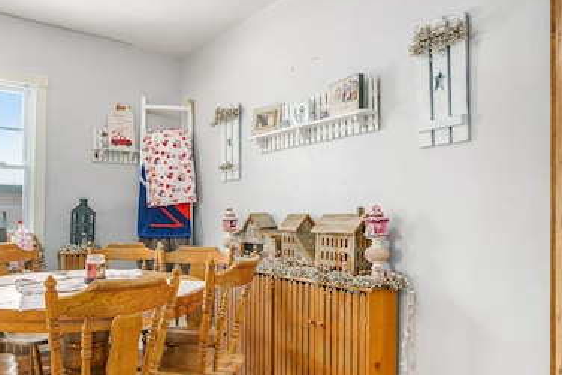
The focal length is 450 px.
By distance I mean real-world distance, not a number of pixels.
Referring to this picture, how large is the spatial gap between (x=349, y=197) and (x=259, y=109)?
1.12 m

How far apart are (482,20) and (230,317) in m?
2.45

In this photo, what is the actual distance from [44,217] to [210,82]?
1929 millimetres

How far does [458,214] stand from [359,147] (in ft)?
2.51

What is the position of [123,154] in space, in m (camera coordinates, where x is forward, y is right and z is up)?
(4.24, -1.51, 0.31)

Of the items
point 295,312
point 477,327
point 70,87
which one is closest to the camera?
point 477,327

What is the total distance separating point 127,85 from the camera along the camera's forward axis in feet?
14.2

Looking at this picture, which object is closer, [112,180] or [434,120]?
[434,120]

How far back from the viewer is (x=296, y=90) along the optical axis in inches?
133

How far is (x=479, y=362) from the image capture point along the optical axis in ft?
7.34

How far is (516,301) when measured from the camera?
2.14m

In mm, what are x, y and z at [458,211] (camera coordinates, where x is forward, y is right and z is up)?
(2390, 887, -131)

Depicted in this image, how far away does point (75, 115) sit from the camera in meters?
4.00

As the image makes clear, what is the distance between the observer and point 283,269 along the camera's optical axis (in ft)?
9.54

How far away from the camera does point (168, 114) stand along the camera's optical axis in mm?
4575

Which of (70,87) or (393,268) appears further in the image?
(70,87)

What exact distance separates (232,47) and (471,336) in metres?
2.99

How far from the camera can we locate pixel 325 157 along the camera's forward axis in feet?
10.3

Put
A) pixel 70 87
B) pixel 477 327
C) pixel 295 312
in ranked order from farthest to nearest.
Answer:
pixel 70 87
pixel 295 312
pixel 477 327

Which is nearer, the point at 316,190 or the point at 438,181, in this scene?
the point at 438,181

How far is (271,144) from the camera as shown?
3.57m

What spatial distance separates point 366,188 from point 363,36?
36.7 inches

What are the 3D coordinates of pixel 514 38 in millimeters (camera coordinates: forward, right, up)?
(2248, 1051, 668)
